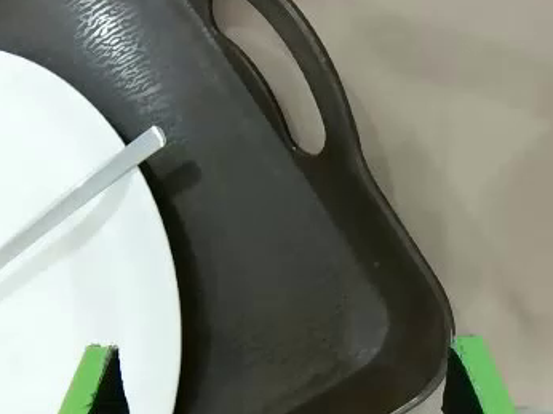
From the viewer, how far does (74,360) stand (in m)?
0.234

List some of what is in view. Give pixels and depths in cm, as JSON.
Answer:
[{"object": "fork", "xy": [56, 214], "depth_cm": 23.6}]

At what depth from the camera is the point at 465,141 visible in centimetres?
23.6

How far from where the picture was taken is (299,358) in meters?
0.233

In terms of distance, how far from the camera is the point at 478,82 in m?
0.237

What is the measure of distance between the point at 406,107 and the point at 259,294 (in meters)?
0.100

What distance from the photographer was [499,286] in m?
0.229

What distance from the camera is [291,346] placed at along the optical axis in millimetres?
234

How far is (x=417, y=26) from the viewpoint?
0.243 m

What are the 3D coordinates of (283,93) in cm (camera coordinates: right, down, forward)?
(0.3, -4.9, 24.7)

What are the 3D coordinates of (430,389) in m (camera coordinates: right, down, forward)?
(0.056, 0.067, 0.200)

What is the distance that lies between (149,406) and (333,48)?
0.169 meters

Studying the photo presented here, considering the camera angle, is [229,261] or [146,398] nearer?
[146,398]

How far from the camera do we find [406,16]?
9.59 inches

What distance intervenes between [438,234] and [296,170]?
0.213 feet

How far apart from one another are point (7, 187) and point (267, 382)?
0.144 m
